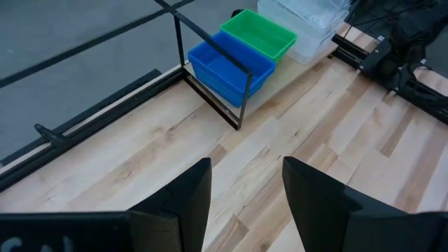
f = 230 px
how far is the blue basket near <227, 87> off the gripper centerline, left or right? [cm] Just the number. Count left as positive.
+0.8
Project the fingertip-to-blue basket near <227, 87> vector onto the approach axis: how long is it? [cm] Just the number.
35.1
